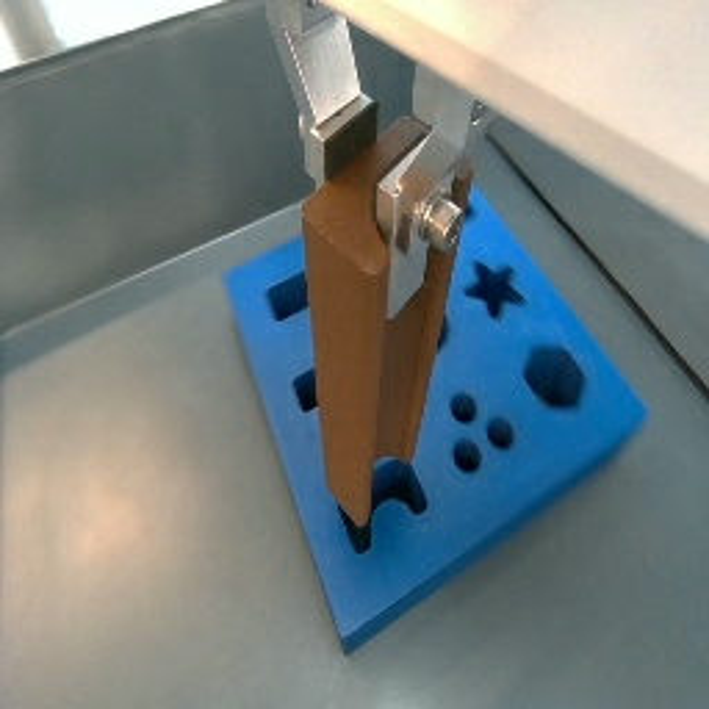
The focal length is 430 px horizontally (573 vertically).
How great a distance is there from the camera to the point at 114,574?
0.302m

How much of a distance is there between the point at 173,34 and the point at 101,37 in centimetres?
5.6

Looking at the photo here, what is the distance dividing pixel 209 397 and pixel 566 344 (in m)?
0.282

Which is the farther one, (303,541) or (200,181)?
(200,181)

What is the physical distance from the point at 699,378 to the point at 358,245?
367mm

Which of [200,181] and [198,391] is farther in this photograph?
[200,181]

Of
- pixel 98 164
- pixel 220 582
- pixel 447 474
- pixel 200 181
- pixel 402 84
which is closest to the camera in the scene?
pixel 447 474

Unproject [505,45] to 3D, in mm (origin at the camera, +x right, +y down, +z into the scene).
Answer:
(26, -38, 71)

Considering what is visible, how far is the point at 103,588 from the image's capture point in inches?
11.75

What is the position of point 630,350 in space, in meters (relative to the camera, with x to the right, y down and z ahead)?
(0.244, -0.003, 0.368)

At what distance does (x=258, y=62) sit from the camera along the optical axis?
39.2 cm

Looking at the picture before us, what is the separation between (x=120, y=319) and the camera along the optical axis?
40.5 centimetres

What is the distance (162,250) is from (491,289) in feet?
1.037

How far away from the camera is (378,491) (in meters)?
0.296

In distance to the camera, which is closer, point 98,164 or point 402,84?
point 98,164

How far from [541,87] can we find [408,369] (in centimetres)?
11.8

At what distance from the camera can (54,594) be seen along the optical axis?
0.978 ft

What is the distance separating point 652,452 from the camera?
327 mm

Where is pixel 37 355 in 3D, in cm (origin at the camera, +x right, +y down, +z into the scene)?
(-28.2, 0.1, 39.0)

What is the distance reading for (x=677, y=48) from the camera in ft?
0.198

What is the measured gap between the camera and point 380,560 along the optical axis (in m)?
0.252

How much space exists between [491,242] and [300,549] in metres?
0.239

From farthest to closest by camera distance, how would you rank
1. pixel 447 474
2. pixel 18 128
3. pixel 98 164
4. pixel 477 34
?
1. pixel 98 164
2. pixel 18 128
3. pixel 447 474
4. pixel 477 34
